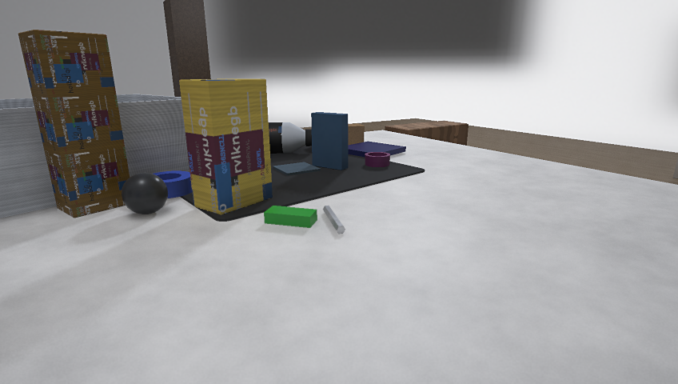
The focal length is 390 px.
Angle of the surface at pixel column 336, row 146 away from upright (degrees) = 0
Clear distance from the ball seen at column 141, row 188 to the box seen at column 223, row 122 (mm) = 24
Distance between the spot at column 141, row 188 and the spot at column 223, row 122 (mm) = 104
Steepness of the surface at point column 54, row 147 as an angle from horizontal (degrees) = 89
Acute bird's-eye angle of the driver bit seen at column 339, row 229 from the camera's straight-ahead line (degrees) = 14
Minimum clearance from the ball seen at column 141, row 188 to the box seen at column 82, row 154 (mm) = 22
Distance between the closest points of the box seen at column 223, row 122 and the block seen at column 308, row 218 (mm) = 38
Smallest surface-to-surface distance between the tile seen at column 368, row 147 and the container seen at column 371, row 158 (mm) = 21
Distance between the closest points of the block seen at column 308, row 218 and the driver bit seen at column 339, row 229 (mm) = 10
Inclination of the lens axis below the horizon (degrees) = 17
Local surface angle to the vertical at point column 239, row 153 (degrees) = 0
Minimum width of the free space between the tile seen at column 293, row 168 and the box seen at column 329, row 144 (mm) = 4
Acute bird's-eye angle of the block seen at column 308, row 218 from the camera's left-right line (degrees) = 15
